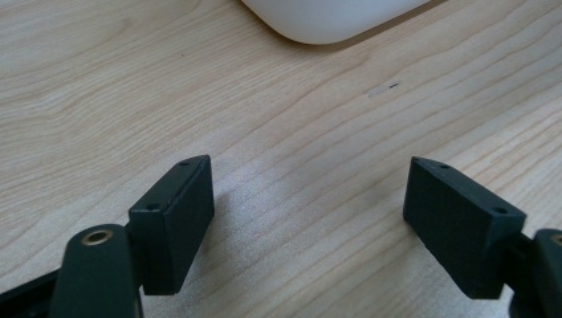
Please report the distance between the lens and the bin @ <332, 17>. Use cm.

13.2

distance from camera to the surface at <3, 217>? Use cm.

10.4

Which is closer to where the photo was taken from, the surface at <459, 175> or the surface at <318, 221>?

surface at <459, 175>

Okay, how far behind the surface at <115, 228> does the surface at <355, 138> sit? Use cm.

5.8

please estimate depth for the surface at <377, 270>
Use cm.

9.6

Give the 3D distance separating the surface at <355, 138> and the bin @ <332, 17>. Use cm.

5.8

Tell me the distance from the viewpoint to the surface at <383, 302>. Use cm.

9.2

